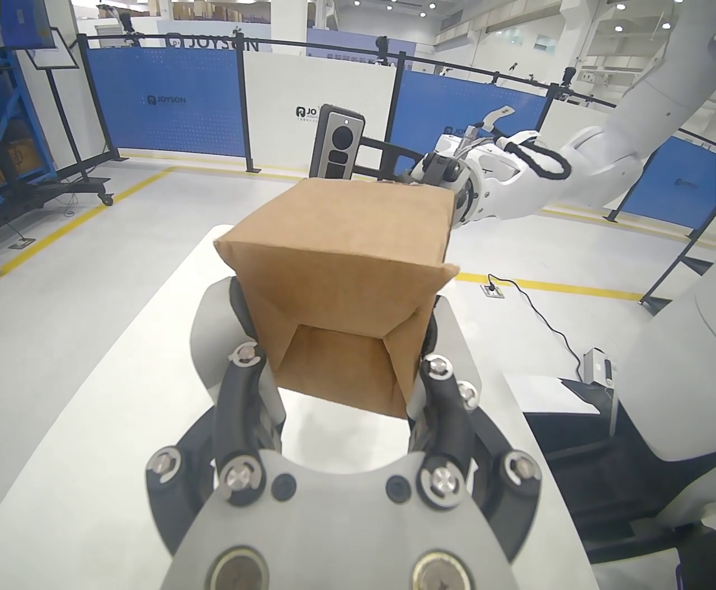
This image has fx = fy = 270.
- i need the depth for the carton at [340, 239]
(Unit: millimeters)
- 86 mm
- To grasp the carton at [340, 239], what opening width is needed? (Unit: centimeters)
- 7.4 cm
